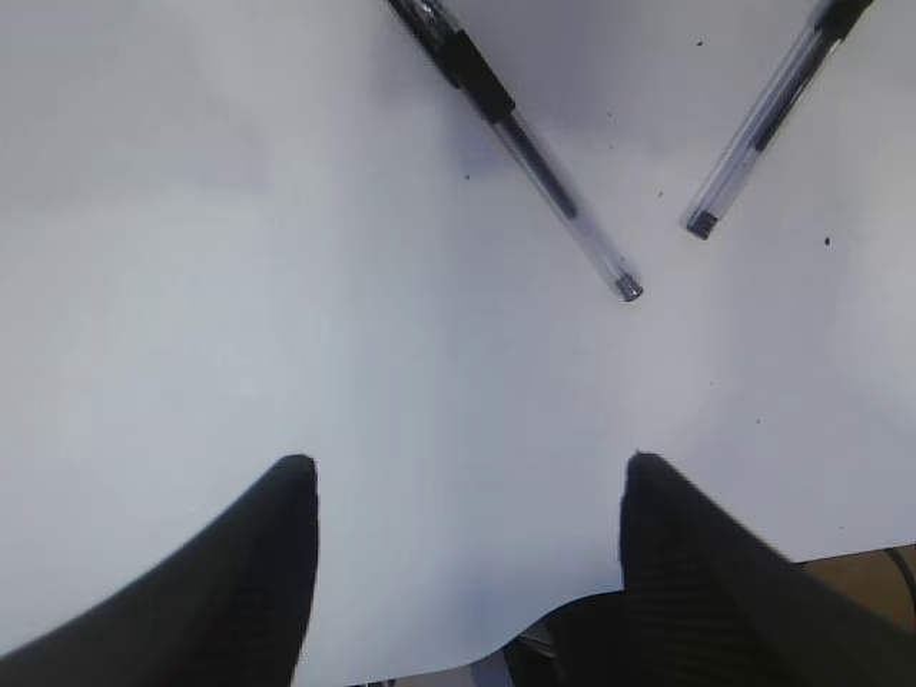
Question: Looking at the gripper, is the pen seen at (437, 29) off to its left or its right?
Answer: left

Question: Give the along-axis distance from the fingertip plane to the pen seen at (437, 29). (Unit: centimetres)
Answer: approximately 14.4cm

Question: Looking at this wrist-camera photo, should the end effector go up or down to be pointed right at the pen seen at (437, 29)?
Answer: up

